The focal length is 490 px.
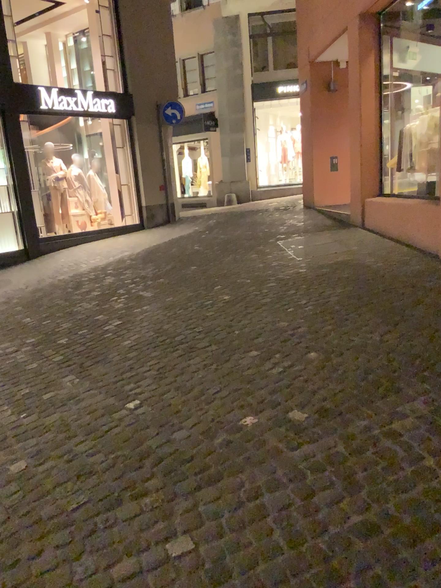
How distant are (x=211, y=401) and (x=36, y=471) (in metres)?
1.01

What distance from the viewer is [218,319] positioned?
4.32m

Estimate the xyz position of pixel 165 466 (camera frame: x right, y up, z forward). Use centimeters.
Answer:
(-26, -86, 235)

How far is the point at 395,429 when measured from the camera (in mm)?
2309

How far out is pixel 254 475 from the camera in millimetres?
2170

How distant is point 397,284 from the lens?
4453 mm

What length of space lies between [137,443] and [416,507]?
54.6 inches

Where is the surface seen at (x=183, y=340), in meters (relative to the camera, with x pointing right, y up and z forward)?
(-0.29, -0.43, 3.99)

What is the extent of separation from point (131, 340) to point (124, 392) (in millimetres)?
1021

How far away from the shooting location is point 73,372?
368 centimetres

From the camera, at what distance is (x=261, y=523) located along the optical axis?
1875mm

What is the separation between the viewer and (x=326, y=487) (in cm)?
201

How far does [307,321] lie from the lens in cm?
389

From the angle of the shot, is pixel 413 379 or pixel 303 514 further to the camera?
pixel 413 379

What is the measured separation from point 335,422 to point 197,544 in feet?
3.14

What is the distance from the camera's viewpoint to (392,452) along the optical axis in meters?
2.15

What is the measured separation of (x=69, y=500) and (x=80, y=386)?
1.28 metres

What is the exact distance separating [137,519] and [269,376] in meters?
1.32

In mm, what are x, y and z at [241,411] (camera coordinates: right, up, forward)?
(122, -695, 2742)
